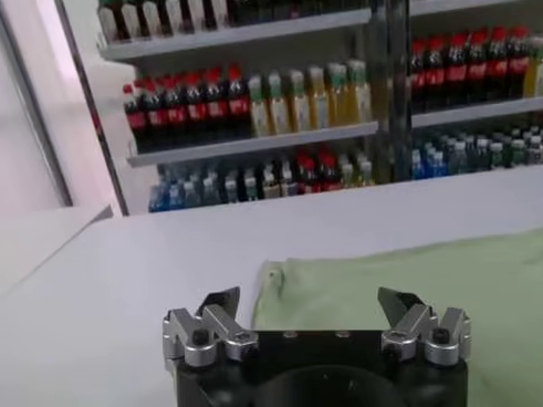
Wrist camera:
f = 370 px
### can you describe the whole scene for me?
a black gripper with silver joints is over a white table that has a light green cloth spread on it. behind the table are shelves packed with rows of bottles, including dark ones with red caps and some yellowish ones.

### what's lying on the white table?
a pale green cloth

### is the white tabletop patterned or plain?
plain, no pattern

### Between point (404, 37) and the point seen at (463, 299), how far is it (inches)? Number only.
40.6

